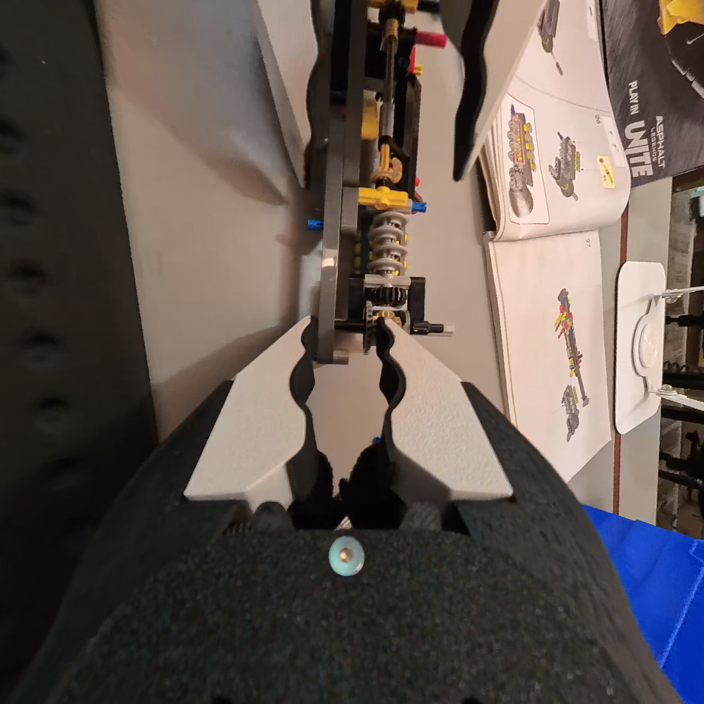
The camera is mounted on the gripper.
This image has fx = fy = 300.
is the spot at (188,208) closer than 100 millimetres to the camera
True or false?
false

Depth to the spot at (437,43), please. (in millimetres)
154

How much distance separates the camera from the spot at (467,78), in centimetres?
12.0

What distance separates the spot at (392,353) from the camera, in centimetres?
10.7

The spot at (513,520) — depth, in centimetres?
5.8

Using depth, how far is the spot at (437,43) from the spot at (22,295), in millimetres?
215

